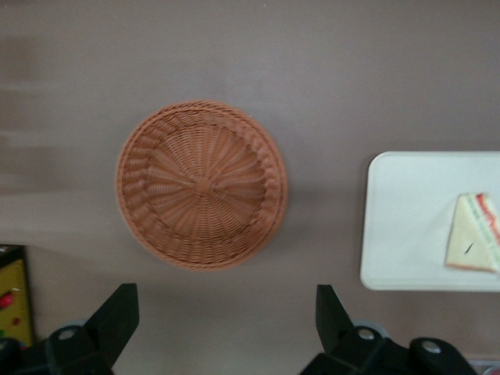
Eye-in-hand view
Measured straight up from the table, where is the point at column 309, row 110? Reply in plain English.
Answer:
Relative to the table, the height of the point at column 309, row 110 is 0.0 centimetres.
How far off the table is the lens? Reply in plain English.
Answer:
The lens's height over the table is 55.5 centimetres.
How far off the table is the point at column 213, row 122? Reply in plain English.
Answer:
Measured up from the table, the point at column 213, row 122 is at 2.4 centimetres.
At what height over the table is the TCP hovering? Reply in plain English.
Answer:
The fingertips are 40.5 centimetres off the table.
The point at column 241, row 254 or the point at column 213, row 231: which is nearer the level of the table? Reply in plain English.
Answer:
Of the point at column 241, row 254 and the point at column 213, row 231, the point at column 213, row 231 is lower.
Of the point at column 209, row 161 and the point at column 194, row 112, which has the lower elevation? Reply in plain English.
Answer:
Of the point at column 209, row 161 and the point at column 194, row 112, the point at column 209, row 161 is lower.
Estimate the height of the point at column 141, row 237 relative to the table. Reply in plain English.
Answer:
The point at column 141, row 237 is 5.4 centimetres above the table.
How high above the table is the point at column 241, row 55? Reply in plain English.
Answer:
Measured up from the table, the point at column 241, row 55 is at 0.0 centimetres.
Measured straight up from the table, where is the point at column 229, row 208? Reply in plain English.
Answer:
Relative to the table, the height of the point at column 229, row 208 is 1.6 centimetres.
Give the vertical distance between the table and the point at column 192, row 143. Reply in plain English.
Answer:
The point at column 192, row 143 is 1.6 centimetres above the table.
